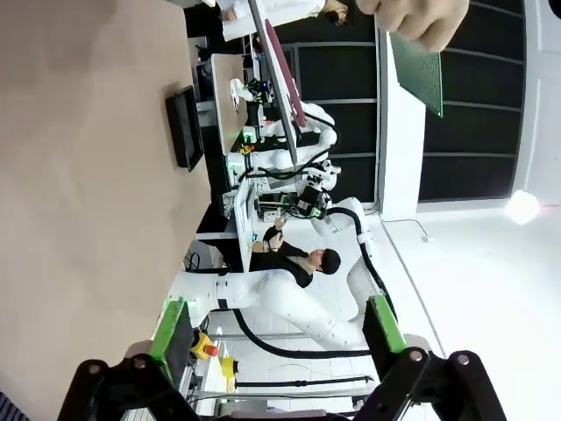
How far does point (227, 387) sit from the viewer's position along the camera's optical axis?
4.378ft

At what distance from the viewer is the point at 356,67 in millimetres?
4225

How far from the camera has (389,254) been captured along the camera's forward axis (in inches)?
166.76

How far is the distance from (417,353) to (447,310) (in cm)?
377.5

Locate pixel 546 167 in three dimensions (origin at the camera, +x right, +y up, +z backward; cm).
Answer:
(446.4, 79.3, -392.7)

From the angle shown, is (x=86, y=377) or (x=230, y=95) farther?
(x=230, y=95)

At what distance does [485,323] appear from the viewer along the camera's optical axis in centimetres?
291.3

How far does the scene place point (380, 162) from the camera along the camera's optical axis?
4.781 meters

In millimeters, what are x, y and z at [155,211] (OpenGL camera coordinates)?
(-239, 7, -578)

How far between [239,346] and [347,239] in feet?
8.057

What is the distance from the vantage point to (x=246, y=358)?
9.744 feet

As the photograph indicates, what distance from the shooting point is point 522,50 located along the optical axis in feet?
12.184

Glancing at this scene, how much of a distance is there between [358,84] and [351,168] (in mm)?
1361

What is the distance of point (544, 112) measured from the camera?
3.704 metres

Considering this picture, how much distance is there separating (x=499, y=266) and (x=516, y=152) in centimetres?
248.4

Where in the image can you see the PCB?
(418, 72)

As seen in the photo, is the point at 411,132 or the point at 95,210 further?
the point at 411,132

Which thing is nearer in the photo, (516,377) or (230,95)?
(230,95)
